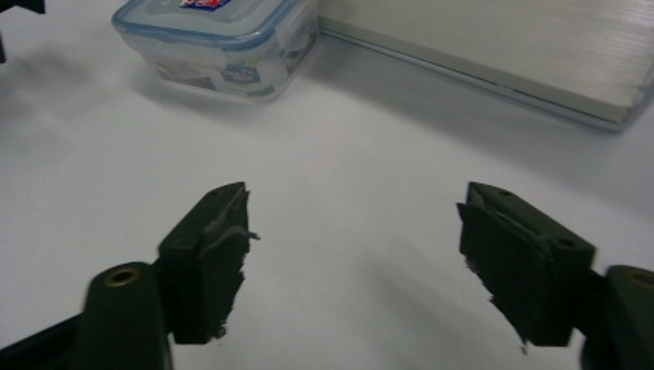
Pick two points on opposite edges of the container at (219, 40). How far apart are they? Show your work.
Actual size: about 11.5 cm
Opposite edges: (134, 50), (309, 50)
Size in pixels = 309 - 134 = 175 px
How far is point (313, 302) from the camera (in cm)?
14.5
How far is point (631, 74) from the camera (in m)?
0.17
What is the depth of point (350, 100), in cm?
21.1
